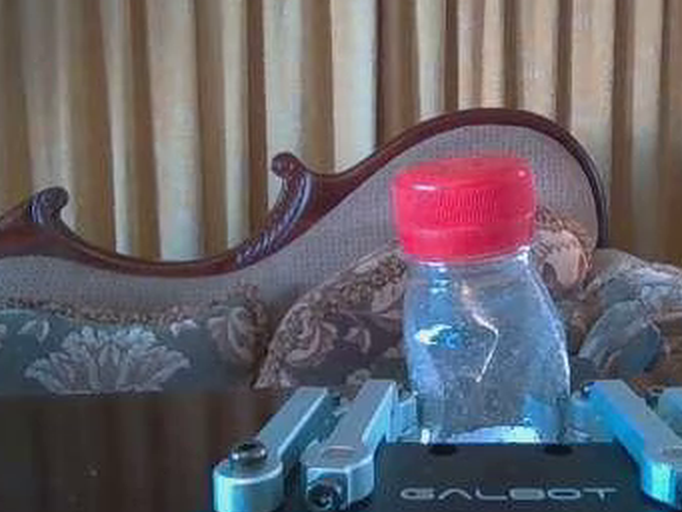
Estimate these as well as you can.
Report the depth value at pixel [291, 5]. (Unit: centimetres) about 238.2 cm
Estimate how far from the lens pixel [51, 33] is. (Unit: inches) about 95.4 in
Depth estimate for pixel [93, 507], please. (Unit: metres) about 0.591 m
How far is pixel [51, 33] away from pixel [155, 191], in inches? about 22.0 in
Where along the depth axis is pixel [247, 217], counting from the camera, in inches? about 98.8 in
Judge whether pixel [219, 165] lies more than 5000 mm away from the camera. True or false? false
